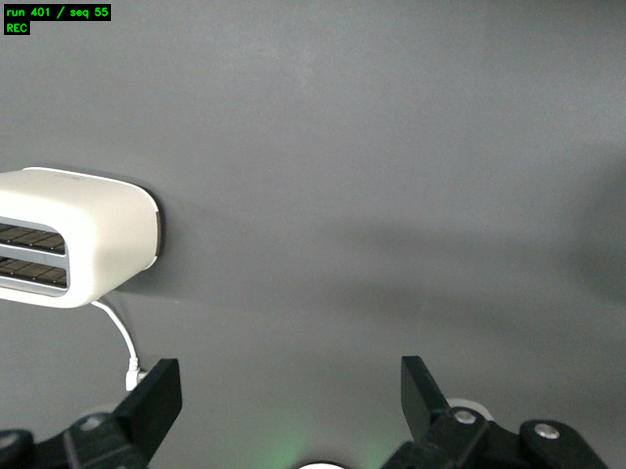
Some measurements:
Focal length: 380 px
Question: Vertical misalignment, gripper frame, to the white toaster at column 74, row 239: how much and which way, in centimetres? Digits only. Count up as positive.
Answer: 3.9

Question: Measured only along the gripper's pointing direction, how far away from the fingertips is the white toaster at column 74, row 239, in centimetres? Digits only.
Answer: 24.9

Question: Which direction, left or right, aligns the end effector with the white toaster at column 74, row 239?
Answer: left

